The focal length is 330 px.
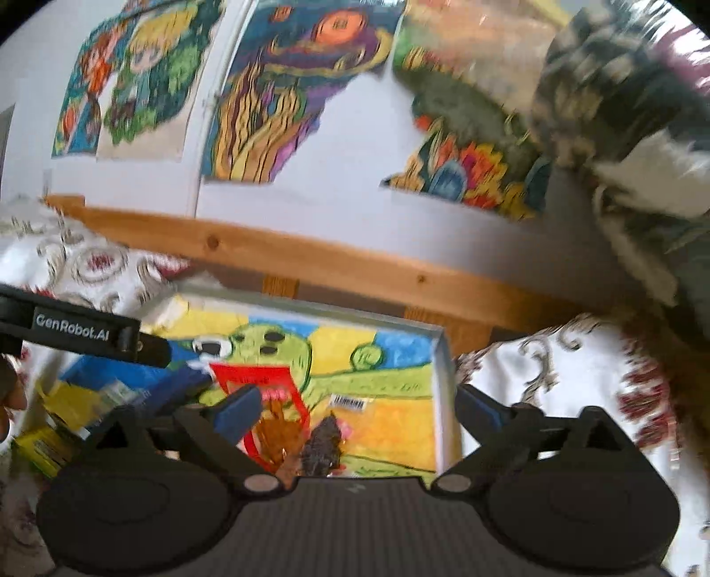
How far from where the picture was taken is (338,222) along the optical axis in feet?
1.492

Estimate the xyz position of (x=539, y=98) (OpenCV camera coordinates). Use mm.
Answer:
(164, -188, 218)

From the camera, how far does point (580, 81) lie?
159 mm

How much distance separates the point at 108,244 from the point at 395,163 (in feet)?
1.348

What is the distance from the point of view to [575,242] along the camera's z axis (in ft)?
1.346

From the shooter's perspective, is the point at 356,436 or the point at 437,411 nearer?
the point at 356,436

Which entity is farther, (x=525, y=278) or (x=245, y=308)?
(x=525, y=278)

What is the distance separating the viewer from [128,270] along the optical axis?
334 mm

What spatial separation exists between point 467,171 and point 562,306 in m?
0.227

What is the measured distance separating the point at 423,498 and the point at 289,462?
182 millimetres

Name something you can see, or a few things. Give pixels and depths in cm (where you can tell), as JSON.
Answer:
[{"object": "red packet", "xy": [258, 382]}, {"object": "dark snack", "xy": [322, 448], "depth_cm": 21.9}]

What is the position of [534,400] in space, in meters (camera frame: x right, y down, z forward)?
(0.157, 0.082, 0.254)

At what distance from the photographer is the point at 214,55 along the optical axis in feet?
1.302

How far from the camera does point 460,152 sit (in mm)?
407

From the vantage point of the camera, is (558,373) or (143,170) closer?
(558,373)

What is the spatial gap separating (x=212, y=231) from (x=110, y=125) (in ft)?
1.333

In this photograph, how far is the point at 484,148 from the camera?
400 millimetres

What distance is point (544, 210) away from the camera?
0.408 metres
